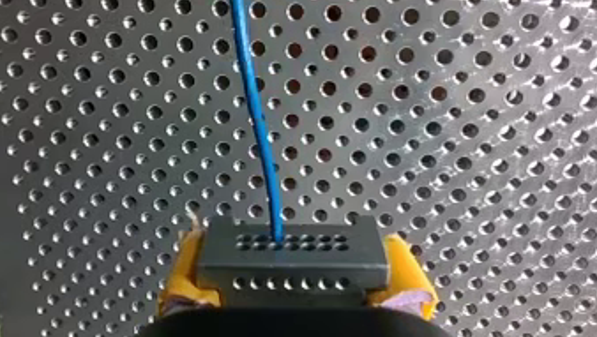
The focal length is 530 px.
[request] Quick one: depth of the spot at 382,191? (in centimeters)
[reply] 32.0 centimeters
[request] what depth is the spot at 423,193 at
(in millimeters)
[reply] 321 millimeters
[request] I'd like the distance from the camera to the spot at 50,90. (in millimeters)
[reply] 307 millimeters
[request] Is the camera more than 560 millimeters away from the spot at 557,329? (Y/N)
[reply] N
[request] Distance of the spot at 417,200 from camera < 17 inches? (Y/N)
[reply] Y
